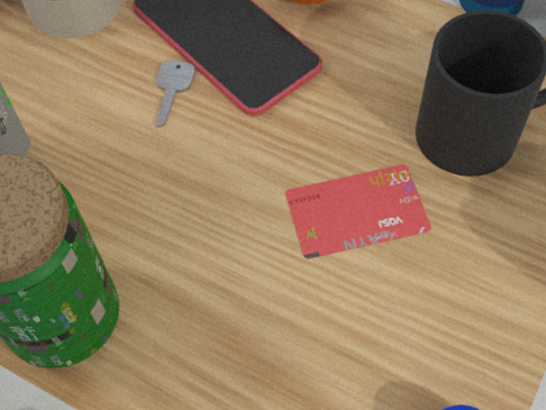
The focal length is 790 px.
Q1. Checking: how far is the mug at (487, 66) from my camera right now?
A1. About 21.2 in.

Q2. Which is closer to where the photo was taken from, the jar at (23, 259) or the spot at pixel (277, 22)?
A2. That's the jar at (23, 259).

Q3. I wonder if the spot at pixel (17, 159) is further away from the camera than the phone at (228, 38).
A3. No.

